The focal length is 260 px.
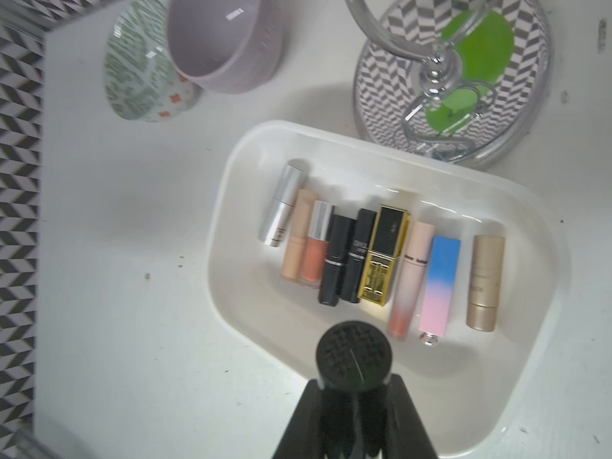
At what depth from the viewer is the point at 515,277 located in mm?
167

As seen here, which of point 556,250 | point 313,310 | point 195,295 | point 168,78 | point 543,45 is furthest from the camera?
point 195,295

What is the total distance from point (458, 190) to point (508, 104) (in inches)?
2.67

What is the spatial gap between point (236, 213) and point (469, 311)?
0.670 ft

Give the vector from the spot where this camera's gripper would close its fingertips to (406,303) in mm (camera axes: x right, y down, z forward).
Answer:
(65, 1, 105)

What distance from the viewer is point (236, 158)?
223 millimetres

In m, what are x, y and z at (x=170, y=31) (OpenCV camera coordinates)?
(-0.125, -0.173, 0.266)

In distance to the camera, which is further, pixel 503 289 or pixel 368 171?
pixel 368 171

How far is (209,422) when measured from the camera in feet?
1.051

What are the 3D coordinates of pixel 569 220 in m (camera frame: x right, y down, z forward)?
(0.184, -0.007, 0.158)

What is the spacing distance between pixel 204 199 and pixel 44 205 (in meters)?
0.417

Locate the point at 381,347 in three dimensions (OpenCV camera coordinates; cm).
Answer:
(2.1, 2.9, 6.5)

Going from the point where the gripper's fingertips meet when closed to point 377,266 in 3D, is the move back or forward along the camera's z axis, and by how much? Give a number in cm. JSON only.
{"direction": "forward", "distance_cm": 11.2}

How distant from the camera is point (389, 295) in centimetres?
21.4

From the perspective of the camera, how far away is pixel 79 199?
1.585 feet

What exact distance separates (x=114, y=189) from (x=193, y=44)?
0.262 m

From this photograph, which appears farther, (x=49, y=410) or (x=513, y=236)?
(x=49, y=410)

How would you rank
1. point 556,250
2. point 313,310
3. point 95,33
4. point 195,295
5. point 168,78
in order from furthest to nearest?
1. point 95,33
2. point 195,295
3. point 168,78
4. point 313,310
5. point 556,250

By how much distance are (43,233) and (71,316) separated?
17.2 cm

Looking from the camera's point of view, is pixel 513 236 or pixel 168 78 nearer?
pixel 513 236

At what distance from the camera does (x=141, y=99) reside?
1.152 feet

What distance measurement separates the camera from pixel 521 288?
162 mm

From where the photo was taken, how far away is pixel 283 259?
0.896 feet

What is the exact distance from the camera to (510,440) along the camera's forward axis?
170mm

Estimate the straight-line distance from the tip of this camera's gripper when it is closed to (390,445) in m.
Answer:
0.032

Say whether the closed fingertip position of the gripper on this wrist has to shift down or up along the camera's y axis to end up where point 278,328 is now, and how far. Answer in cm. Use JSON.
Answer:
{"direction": "down", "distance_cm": 2.8}

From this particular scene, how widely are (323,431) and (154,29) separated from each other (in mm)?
430
